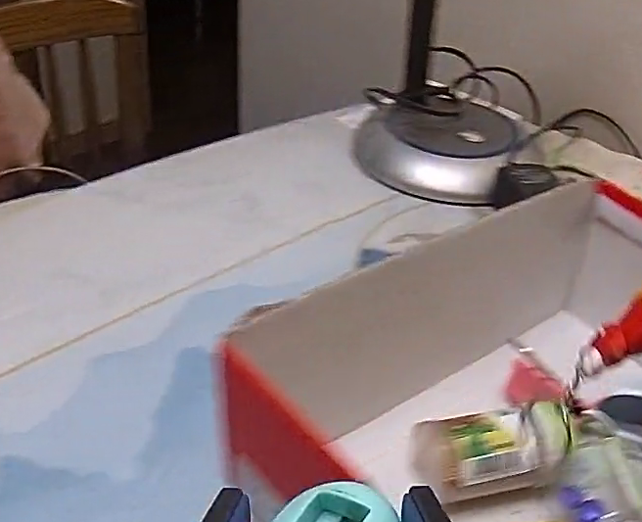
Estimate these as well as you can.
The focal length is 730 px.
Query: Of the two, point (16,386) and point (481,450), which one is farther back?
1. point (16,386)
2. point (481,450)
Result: 1
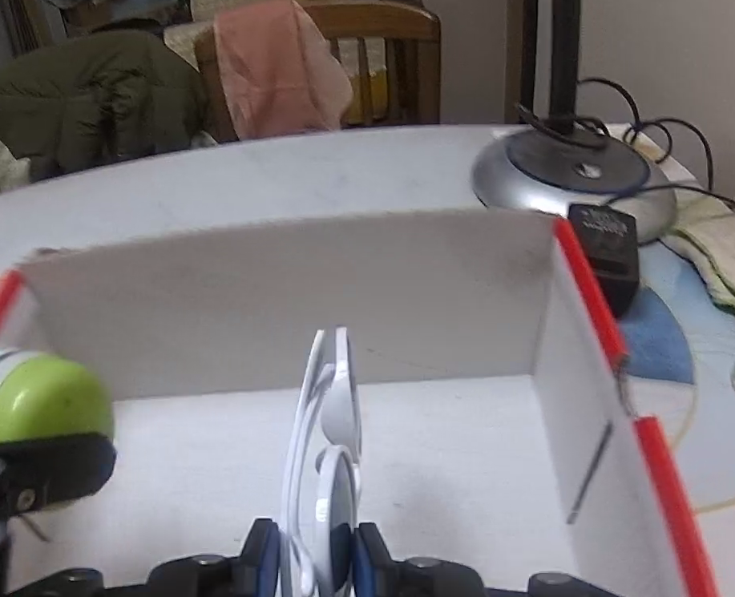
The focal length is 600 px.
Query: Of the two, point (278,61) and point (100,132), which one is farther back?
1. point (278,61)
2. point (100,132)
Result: 2
